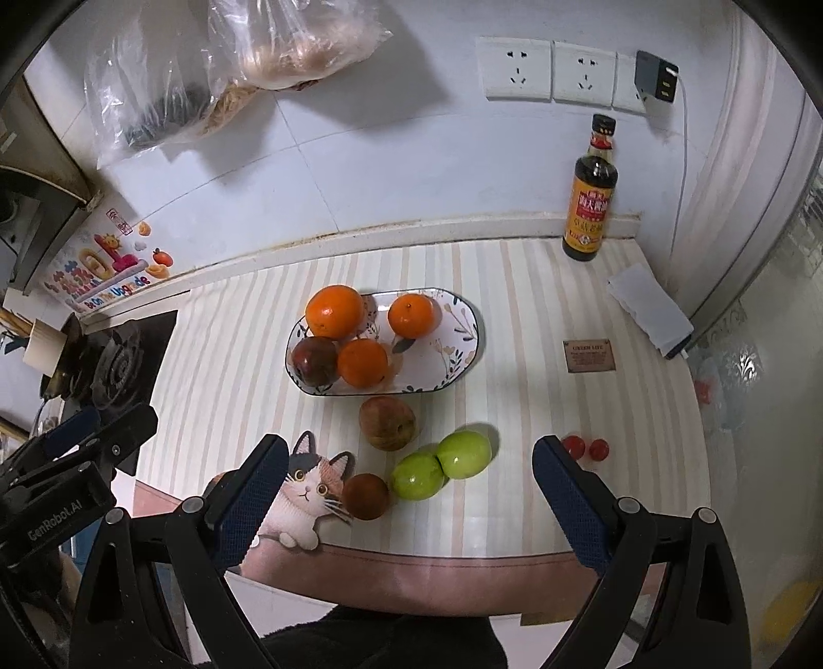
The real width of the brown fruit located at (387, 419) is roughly 6.4 cm.
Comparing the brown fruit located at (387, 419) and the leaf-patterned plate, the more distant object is the leaf-patterned plate.
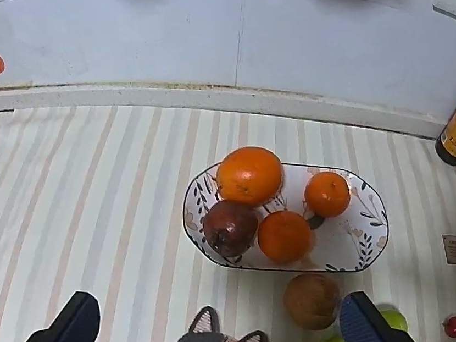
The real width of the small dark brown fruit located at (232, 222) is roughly 6.0 cm.
